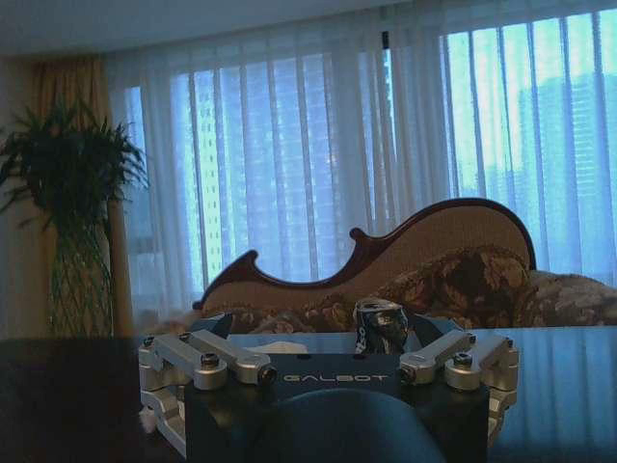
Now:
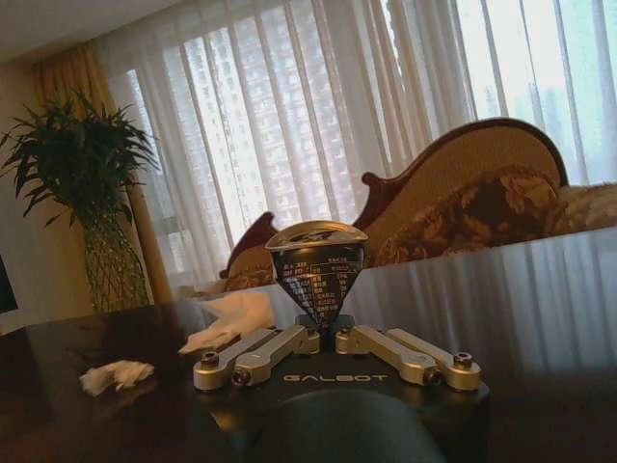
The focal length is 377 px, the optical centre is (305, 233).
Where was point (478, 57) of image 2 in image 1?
[465, 140]
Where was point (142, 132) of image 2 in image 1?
[138, 150]
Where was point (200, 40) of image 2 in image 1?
[210, 73]
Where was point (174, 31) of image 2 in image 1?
[186, 60]
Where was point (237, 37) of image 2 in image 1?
[247, 79]
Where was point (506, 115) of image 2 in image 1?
[484, 195]
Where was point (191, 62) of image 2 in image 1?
[197, 91]
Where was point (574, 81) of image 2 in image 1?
[544, 177]
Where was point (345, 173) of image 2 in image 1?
[330, 223]
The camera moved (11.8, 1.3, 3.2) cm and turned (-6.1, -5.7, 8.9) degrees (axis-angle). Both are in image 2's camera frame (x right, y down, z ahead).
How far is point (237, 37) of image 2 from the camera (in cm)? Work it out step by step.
In image 1: (247, 79)
Lens distortion: small
Without the rotation = (247, 79) rotated by (6.1, 5.7, -8.9) degrees = (256, 41)
Shift in x = 256 - 237 = 19 px
Pixels from centre = 256 - 305 = -49 px
Depth = (focal length · move right - pixels from centre · move ahead) / shift = (377 · 11.8 - (-49) · 3.2) / 19 = (4448.6 - (-156.8)) / 19 = 4605.4 / 19 = 242.4 cm
